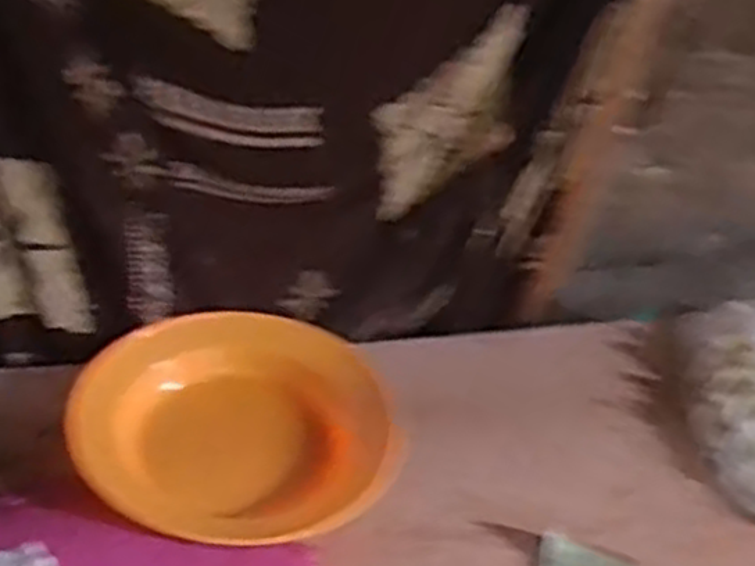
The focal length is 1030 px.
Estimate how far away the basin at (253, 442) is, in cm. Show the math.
Opposite edges: (63, 431), (400, 431)
Real size ≈ 23.9 cm
Size in the image = 400 − 63 = 337 px
Distance = focal length × real size / size in the image = 1030 × 23.9 / 337 = 73.0 cm
